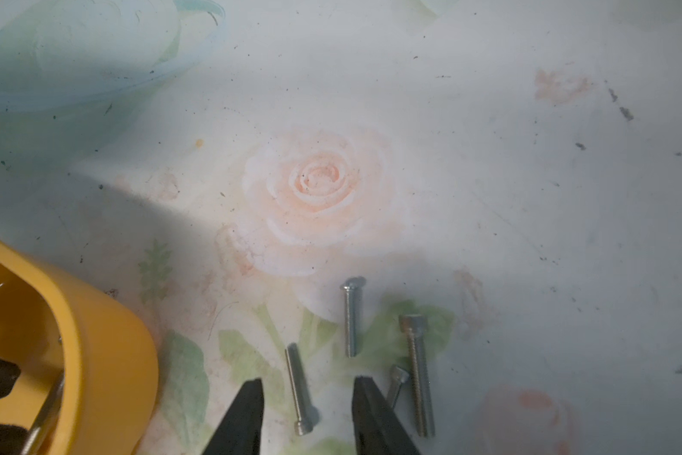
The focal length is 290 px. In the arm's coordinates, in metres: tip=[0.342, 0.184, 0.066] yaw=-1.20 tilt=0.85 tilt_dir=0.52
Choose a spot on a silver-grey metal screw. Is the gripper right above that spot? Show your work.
Silver-grey metal screw: pixel (412, 321)
Spot straight below the gripper: (318, 376)
Error right in the picture ≈ 0.047 m
Error up in the picture ≈ 0.024 m
Picture right, in the arm's axes = (cos(yaw), sin(yaw)) = (cos(-1.20), sin(-1.20)) = (0.362, -0.932)
Picture up, in the arm's axes = (-sin(yaw), cos(yaw)) = (0.932, 0.362)
Move = error right × picture right + error up × picture up = 0.047 × (0.362, -0.932) + 0.024 × (0.932, 0.362) = (0.039, -0.035) m
New position = tip + move = (0.342, 0.184) + (0.039, -0.035) = (0.381, 0.149) m
Distance to move = √(0.039² + (-0.035)²) = 0.052 m
Lined up (within 0.02 m)? 0.052 ≥ 0.02, so no
